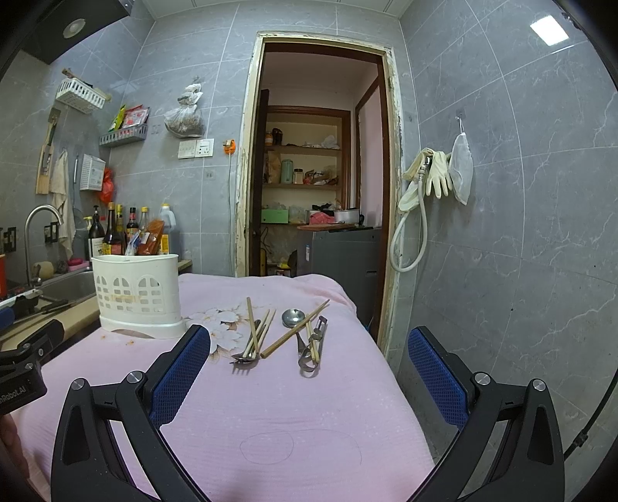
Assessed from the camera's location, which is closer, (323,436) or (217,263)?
(323,436)

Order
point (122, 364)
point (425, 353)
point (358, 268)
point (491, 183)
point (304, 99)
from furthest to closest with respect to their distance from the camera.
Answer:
point (304, 99)
point (358, 268)
point (491, 183)
point (122, 364)
point (425, 353)

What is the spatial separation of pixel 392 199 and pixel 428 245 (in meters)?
0.277

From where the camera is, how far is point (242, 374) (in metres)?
0.263

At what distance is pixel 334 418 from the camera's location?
195 mm

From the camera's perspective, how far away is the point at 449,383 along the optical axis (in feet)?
0.218

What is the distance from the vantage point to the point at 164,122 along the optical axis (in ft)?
2.585

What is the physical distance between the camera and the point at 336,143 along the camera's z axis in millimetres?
2219

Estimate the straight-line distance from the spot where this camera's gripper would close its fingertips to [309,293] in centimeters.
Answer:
45.3

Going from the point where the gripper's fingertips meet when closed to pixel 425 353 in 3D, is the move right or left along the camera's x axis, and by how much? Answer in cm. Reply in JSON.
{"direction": "right", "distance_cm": 5.0}

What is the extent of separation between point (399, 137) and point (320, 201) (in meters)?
1.385

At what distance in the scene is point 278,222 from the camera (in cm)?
217.7

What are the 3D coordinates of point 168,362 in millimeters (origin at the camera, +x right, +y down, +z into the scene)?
(-53, 40, 73)

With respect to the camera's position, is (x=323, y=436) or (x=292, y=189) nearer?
(x=323, y=436)

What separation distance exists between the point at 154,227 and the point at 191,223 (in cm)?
17.4

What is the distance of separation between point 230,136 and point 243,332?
890 millimetres

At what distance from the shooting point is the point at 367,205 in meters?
1.913

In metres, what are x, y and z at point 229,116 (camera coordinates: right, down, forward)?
(-0.351, -0.643, 0.904)

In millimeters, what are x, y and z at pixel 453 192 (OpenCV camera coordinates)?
(583, -261, 790)

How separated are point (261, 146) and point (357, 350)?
1786 millimetres

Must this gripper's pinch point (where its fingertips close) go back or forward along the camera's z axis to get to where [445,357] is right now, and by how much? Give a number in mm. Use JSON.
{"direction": "back", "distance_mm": 52}

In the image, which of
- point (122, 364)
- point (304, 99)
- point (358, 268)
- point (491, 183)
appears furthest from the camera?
point (304, 99)

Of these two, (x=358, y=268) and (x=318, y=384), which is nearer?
(x=318, y=384)

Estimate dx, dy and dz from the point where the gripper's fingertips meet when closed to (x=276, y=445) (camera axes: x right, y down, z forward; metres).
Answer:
(-0.027, 0.127, 0.029)

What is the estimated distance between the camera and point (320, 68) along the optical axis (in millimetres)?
1659

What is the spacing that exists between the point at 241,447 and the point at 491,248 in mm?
818

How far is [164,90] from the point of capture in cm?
82.4
